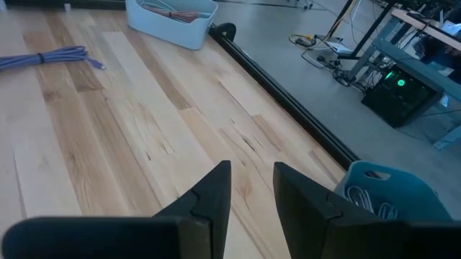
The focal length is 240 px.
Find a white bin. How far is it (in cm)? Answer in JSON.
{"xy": [184, 34], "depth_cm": 53.9}
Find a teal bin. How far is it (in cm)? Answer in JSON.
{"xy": [396, 188], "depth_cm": 37.2}
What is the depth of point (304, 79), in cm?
267.7
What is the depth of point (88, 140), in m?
0.319
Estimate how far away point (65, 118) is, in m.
0.331
